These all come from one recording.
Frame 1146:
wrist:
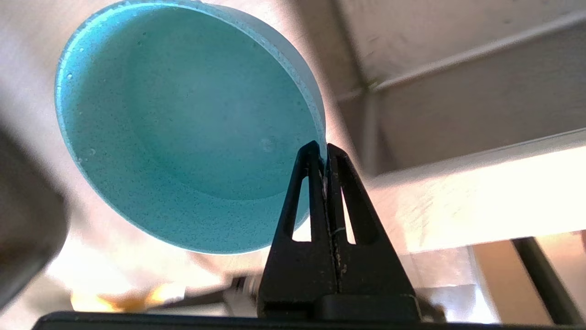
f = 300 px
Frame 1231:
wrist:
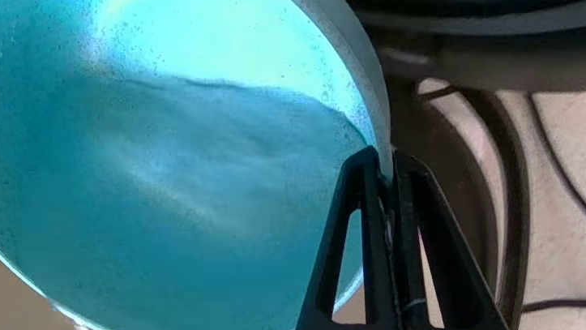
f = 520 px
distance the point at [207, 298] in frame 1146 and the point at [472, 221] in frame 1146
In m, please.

Approximately 0.435 meters.

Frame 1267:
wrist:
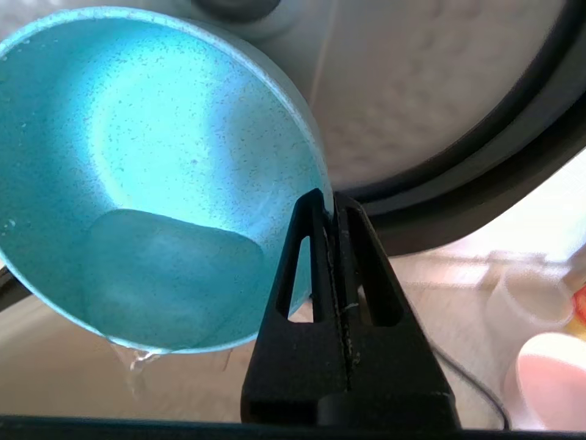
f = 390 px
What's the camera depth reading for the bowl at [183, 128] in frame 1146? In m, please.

It's roughly 0.176 meters from the lens.

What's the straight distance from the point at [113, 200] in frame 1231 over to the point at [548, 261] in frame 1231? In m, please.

Just about 0.364 meters.

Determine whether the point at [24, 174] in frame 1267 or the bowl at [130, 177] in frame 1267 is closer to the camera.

It looks like the point at [24, 174] in frame 1267 is nearer.

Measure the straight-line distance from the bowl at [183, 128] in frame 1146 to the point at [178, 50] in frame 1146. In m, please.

Around 0.047 meters.

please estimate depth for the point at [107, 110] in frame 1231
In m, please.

Estimated at 0.179 meters.

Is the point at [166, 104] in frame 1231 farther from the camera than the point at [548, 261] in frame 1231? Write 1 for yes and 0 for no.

0

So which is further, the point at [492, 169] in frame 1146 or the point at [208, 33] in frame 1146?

Probably the point at [492, 169] in frame 1146.

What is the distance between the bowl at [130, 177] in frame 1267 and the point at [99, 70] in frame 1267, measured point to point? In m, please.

roughly 0.049 meters

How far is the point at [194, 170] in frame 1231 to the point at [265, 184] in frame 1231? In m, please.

That's roughly 0.025 meters.

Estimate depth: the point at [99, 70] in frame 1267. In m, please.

Maybe 0.145 meters.

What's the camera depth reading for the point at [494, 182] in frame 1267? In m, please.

The point at [494, 182] in frame 1267 sits about 0.214 meters away.

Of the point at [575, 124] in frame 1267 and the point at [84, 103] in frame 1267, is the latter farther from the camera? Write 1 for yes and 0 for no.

0

